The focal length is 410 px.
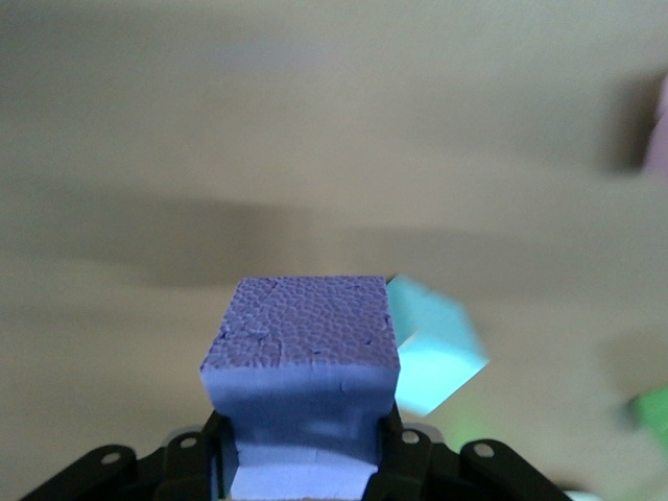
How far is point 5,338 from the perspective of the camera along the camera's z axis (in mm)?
305

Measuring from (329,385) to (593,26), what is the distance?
0.228 metres

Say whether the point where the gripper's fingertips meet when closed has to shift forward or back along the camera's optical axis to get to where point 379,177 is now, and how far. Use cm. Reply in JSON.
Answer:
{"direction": "forward", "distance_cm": 8.7}

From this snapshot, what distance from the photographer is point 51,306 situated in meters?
0.291

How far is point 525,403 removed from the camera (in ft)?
1.263

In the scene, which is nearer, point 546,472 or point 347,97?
point 347,97

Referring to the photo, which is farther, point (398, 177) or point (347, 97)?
point (398, 177)

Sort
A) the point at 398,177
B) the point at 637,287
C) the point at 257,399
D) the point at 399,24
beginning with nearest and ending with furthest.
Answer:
the point at 257,399 < the point at 399,24 < the point at 398,177 < the point at 637,287

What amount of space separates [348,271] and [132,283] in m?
0.153

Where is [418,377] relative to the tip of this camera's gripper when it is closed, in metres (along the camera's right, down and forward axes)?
(0.065, 0.023, 0.104)

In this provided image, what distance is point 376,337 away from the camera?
133 mm

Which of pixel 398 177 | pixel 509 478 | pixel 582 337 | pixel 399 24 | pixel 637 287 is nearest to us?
pixel 509 478

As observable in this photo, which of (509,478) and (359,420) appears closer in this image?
(509,478)

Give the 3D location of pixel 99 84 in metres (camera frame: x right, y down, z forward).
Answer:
(-0.126, -0.089, 0.212)

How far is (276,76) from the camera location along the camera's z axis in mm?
216

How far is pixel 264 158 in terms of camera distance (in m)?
0.240

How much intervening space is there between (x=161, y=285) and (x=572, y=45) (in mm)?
294

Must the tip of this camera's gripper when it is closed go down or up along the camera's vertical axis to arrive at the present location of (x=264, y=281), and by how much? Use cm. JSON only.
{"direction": "up", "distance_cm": 4.7}

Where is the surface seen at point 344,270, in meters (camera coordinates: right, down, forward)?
(0.006, 0.013, 0.288)

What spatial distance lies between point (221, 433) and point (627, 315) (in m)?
0.344

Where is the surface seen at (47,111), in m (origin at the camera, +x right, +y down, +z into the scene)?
(-0.158, -0.077, 0.218)

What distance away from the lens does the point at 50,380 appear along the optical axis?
0.332 metres

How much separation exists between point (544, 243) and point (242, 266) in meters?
0.213

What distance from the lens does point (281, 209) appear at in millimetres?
259

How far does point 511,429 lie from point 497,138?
1.020 feet

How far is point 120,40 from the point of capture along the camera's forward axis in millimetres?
202

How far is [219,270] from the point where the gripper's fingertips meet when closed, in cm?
14.6
